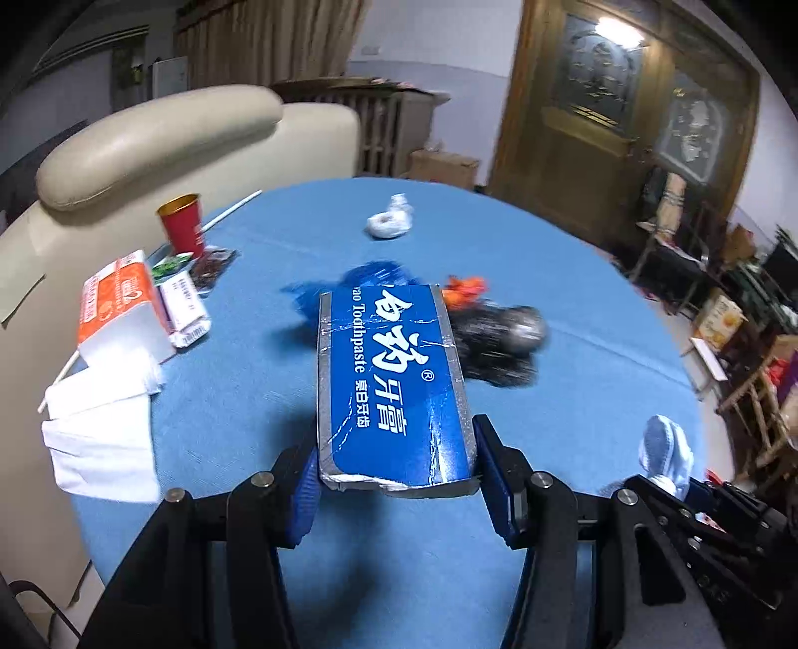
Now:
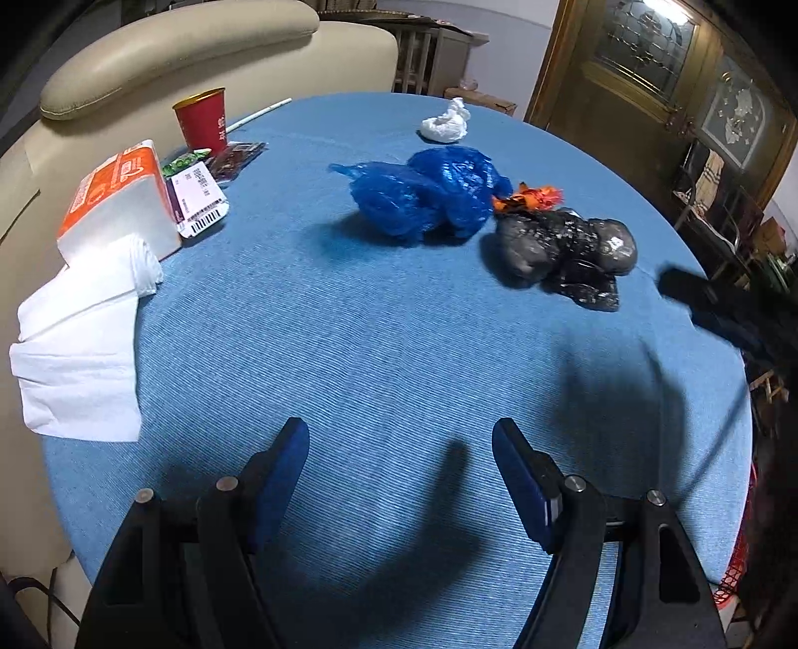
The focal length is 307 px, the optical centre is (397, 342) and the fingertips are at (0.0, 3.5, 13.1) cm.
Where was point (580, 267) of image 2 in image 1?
[489, 357]
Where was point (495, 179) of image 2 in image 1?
[406, 282]
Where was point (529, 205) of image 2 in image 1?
[451, 303]
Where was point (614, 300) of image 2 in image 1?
[530, 375]
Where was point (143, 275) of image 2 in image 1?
[151, 381]
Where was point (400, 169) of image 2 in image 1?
[335, 285]
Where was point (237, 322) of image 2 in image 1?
[227, 422]
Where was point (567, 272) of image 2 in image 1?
[478, 362]
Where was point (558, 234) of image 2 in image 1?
[468, 332]
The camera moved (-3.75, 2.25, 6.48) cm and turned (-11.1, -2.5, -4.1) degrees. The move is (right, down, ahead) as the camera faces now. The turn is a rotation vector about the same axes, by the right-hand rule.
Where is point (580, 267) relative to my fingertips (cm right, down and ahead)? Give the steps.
In image 1: (489, 357)
Lens distortion: too large to triangulate
Depth ~ 18.3 cm
Right of the camera ~ 12.9 cm
Down from the camera ~ -5.3 cm
Offset = (right, down, depth) - fingertips = (12.9, -5.3, 18.3) - (0.0, 3.5, 13.1) = (12.9, -8.8, 5.2) cm
Would closing now pinch that exact spot? no
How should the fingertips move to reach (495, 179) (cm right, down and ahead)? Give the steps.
In image 1: (406, 282)
Lens distortion: too large to triangulate
Depth ~ 17.5 cm
Right of the camera ~ 6.5 cm
Down from the camera ~ -10.8 cm
Offset = (right, down, depth) - fingertips = (6.5, -10.8, 17.5) - (0.0, 3.5, 13.1) = (6.5, -14.3, 4.4) cm
Would closing now pinch that exact spot? no
